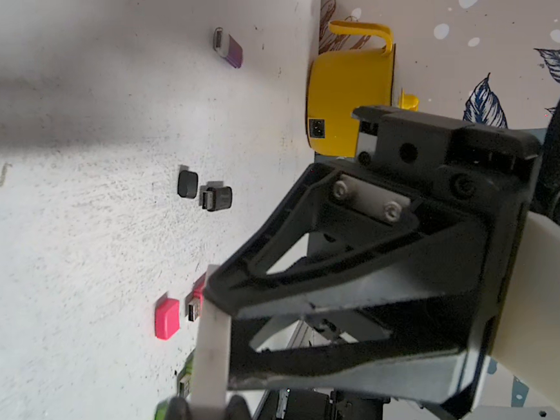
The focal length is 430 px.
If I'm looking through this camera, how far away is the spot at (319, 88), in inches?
Approx. 26.3 inches

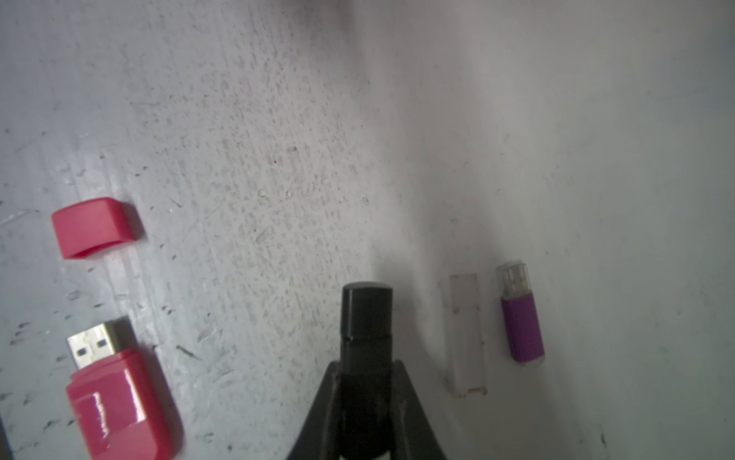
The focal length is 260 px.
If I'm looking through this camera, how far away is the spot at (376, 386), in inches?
Approx. 3.3 inches

